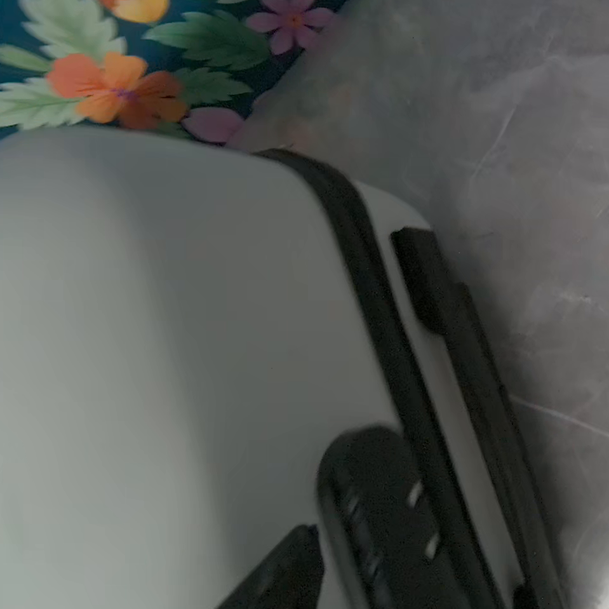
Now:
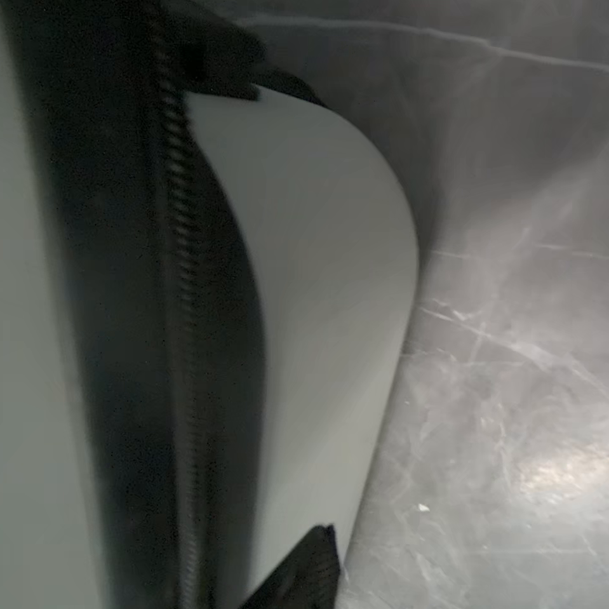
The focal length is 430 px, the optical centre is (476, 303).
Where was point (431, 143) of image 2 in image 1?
[601, 495]
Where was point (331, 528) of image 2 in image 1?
on the gripper
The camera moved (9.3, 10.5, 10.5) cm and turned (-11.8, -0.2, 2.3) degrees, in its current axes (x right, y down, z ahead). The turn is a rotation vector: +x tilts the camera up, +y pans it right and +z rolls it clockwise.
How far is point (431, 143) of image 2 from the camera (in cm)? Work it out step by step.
Match in image 1: (601, 495)
Lens distortion: small, but non-square pixels can throw off triangulation
Estimated depth ≈ 15.9 cm
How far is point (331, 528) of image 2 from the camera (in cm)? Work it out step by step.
Match in image 1: it moves with the camera, so can't triangulate
Estimated depth ≈ 9.4 cm
